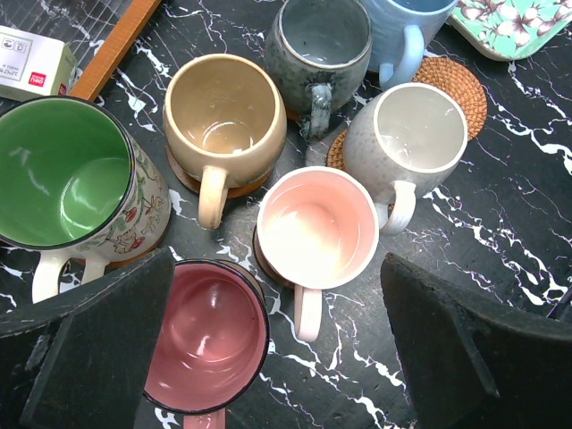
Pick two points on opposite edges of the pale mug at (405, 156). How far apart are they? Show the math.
True span ≈ 8.7 cm
Edge pixels: (356, 115), (438, 183)
Apparent span = √((438 − 356)² + (183 − 115)²) = 107 px
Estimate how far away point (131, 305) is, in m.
0.110
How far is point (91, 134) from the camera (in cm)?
26.8
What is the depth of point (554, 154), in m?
0.386
